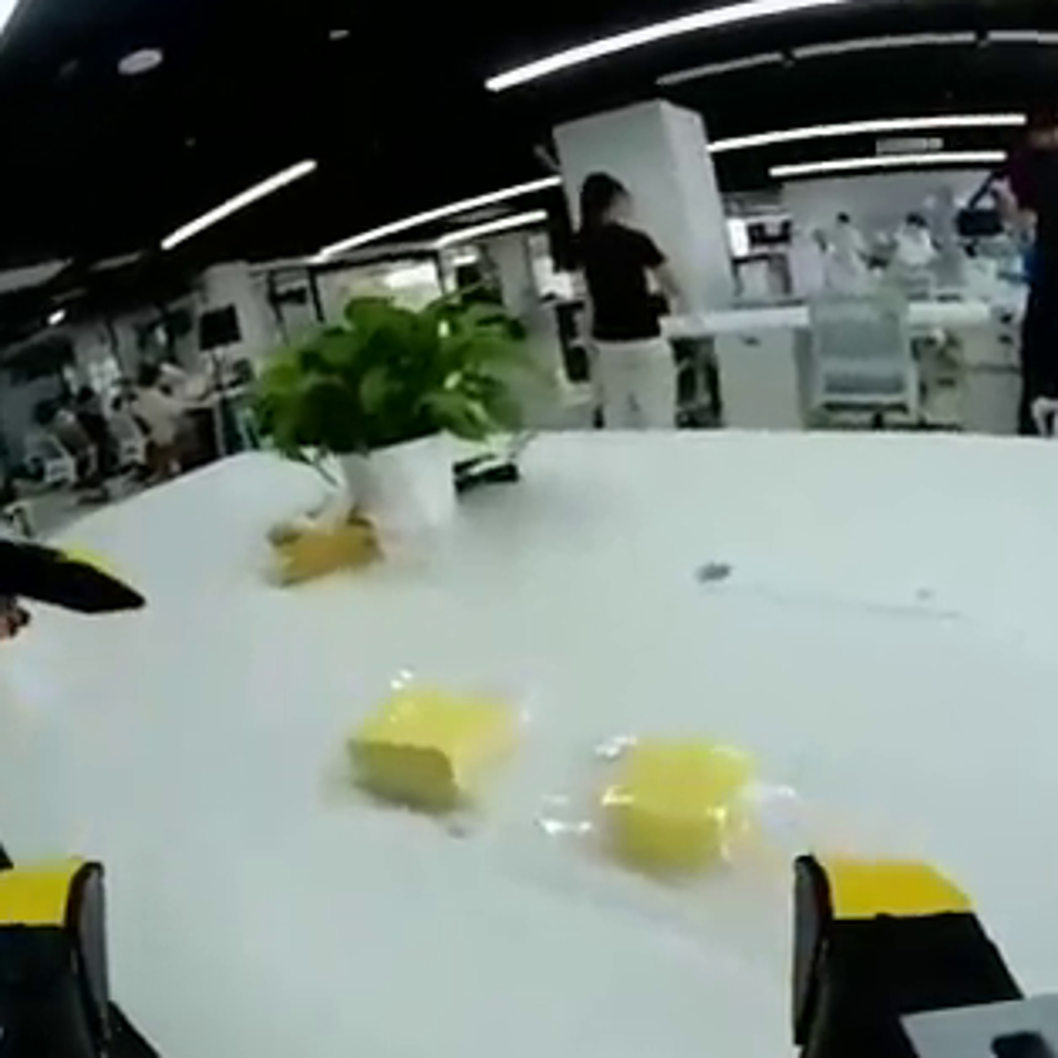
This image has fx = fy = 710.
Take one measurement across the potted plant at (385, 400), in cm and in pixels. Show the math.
True size ≈ 28.8 cm
Endpoints: (337, 465), (466, 293)
Size in pixels = √((466 − 337)² + (465 − 293)²) = 215 px
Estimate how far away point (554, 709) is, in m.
0.504
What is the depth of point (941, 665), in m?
0.421
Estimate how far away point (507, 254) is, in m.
5.392
